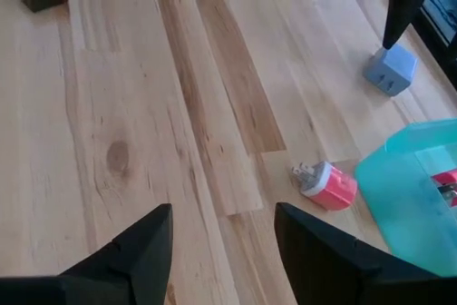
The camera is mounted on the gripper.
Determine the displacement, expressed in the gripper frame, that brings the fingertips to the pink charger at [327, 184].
3.6 in to the right, 1.7 in down, 4.8 in forward

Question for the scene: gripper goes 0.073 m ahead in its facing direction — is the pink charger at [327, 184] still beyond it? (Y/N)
Y

